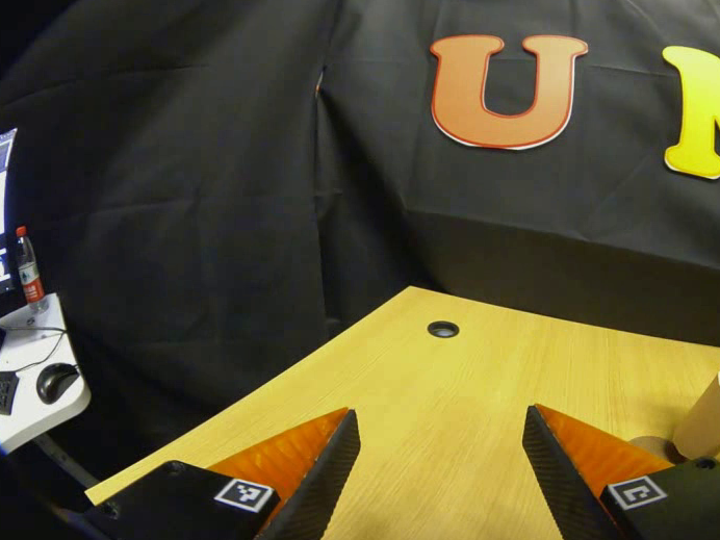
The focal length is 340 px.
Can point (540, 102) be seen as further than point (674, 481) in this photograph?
Yes

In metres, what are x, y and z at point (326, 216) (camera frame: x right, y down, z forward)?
(-0.074, -0.124, 0.680)

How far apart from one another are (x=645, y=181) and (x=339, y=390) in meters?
0.56

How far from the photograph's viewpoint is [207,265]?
57.3 cm

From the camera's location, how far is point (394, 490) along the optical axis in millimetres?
213

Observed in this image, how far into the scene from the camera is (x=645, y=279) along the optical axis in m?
0.38

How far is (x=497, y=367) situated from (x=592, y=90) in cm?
54.5

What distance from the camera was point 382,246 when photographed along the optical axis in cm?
68.0

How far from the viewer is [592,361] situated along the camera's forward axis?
36.6cm

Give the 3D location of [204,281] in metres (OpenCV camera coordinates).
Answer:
(-0.297, 0.022, 0.573)

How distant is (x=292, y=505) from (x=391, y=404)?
0.871 ft

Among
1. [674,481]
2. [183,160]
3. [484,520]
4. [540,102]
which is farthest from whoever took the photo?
[183,160]

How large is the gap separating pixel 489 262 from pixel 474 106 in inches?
12.99

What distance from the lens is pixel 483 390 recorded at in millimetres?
333

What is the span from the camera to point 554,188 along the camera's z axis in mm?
452

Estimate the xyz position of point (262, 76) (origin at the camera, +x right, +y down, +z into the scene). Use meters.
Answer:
(-0.227, -0.428, 0.538)

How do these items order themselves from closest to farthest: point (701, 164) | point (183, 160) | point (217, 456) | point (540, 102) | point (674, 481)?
point (674, 481), point (217, 456), point (701, 164), point (540, 102), point (183, 160)

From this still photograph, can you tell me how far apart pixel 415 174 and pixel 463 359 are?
1.269ft

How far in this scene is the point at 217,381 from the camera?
0.62 metres

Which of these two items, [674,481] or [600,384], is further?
[600,384]

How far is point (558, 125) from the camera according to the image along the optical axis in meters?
0.43

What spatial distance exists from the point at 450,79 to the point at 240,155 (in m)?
0.42

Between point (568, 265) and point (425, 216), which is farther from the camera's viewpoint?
point (425, 216)
